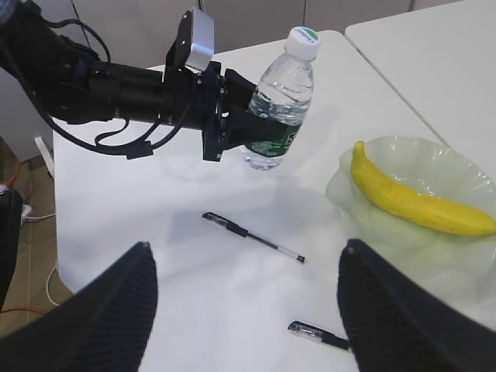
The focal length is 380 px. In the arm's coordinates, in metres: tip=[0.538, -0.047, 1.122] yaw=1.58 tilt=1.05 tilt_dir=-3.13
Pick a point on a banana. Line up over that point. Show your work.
Banana: pixel (443, 215)
Where the gripper would land: below the picture
Gap right in the picture ≈ 0.255 m
Gap up in the picture ≈ 0.182 m
Picture right, in the arm's axes = (cos(yaw), sin(yaw)) = (cos(1.58), sin(1.58)) = (-0.009, 1.000)
Picture up, in the arm's axes = (-sin(yaw), cos(yaw)) = (-1.000, -0.009)
Move = gap right × picture right + gap up × picture up = 0.255 × (-0.009, 1.000) + 0.182 × (-1.000, -0.009) = (-0.184, 0.253) m
New position = tip + move = (0.538, -0.047) + (-0.184, 0.253) = (0.354, 0.206) m
Length of the move = √((-0.184)² + 0.253²) = 0.313 m
Lined up before moving (within 0.02 m)? 0.313 ≥ 0.02, so no
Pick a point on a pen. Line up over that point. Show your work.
Pen: pixel (211, 216)
Where the gripper would land: below the picture
Gap right in the picture ≈ -0.045 m
Gap up in the picture ≈ 0.210 m
Picture right, in the arm's axes = (cos(yaw), sin(yaw)) = (cos(1.58), sin(1.58)) = (-0.009, 1.000)
Picture up, in the arm's axes = (-sin(yaw), cos(yaw)) = (-1.000, -0.009)
Move = gap right × picture right + gap up × picture up = -0.045 × (-0.009, 1.000) + 0.210 × (-1.000, -0.009) = (-0.210, -0.047) m
New position = tip + move = (0.538, -0.047) + (-0.210, -0.047) = (0.328, -0.094) m
Length of the move = √((-0.210)² + (-0.047)²) = 0.215 m
Lined up before moving (within 0.02 m)? 0.215 ≥ 0.02, so no
